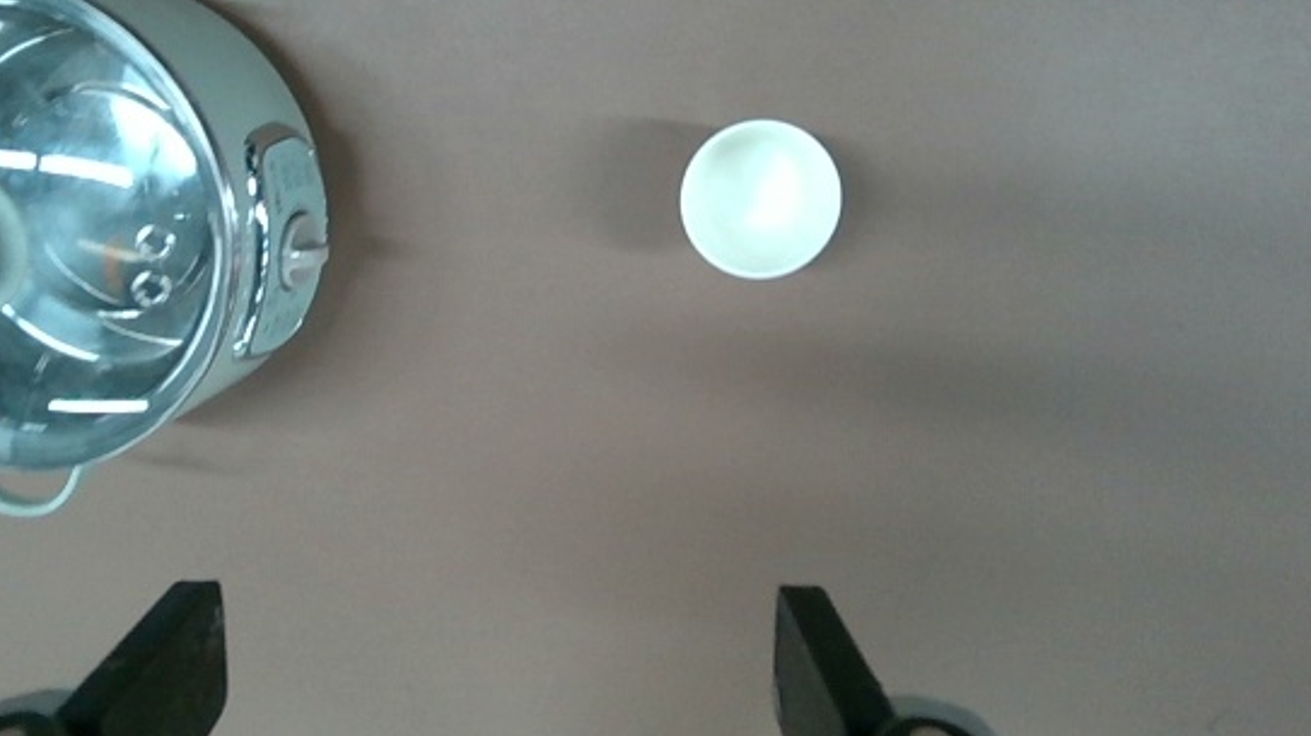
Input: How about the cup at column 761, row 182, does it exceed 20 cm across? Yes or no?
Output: no
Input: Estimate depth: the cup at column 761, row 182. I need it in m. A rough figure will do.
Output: about 0.47 m
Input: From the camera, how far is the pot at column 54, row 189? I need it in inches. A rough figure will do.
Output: about 20 in
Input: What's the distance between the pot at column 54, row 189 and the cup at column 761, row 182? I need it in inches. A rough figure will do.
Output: about 15 in
